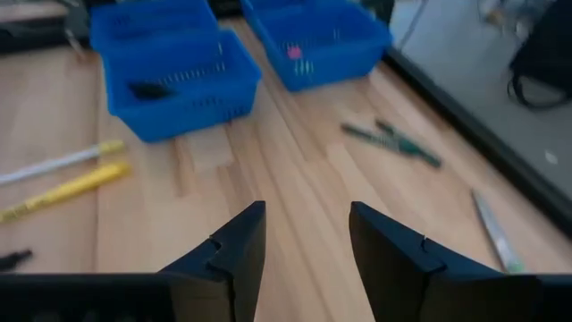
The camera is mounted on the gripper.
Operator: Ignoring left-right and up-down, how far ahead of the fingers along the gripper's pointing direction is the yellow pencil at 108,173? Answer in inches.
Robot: ~6.6 in
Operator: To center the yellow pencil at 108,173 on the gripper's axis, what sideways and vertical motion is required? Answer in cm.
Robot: Left by 18.4 cm, down by 5.4 cm
